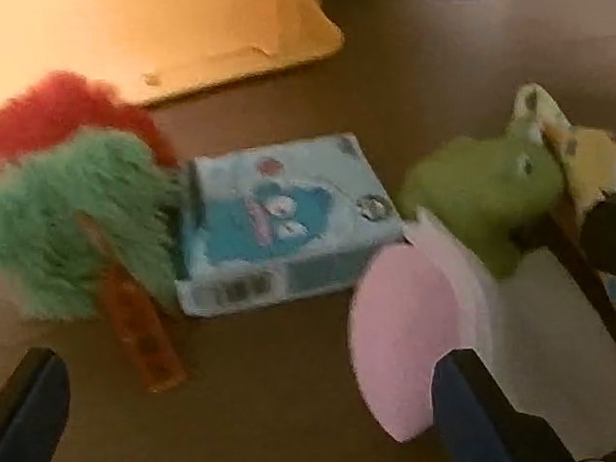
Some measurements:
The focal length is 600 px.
Input: Turn this photo 90° to the right: does the green frog plush end up above or below the blue tissue pack?
Output: below
Input: Which way should the wrist shift in the image, right or left, to go from hovering above the green frog plush to hovering above the blue tissue pack?
Output: left
Input: For a person standing where the camera is and facing the same way, which hand, left or right, is nearer to the orange crate near (53, 0)?
Output: left
